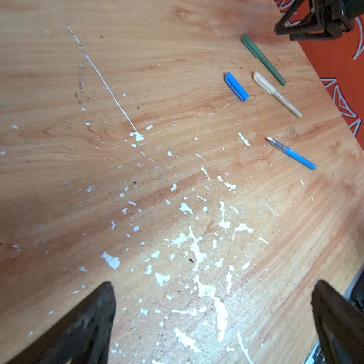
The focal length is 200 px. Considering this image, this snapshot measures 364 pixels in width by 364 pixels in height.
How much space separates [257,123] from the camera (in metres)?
0.364

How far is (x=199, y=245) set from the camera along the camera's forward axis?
0.259 meters

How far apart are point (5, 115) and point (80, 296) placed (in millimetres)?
186

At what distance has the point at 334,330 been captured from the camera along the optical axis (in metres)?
0.072

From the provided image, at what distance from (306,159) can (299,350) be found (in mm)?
287

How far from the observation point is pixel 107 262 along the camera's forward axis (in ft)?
0.737

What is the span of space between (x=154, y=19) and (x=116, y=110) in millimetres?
196

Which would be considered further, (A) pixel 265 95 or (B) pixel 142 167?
(A) pixel 265 95

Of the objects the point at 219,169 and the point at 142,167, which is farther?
the point at 219,169

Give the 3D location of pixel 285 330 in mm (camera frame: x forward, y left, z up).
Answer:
(260, -139, -184)

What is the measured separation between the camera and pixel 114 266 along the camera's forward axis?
0.738ft

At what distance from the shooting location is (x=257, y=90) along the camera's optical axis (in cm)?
39.6

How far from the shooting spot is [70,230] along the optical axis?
223mm

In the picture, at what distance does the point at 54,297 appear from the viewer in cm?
20.4

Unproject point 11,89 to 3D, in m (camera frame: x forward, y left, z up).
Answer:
(0.247, 0.179, 0.093)

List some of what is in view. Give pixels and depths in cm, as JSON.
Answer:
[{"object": "worktop", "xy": [11, 94], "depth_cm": 24.5}, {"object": "blue pen", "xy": [293, 155], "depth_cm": 36.1}]

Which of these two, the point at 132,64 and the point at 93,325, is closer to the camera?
the point at 93,325

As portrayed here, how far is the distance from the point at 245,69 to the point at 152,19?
19.4 cm
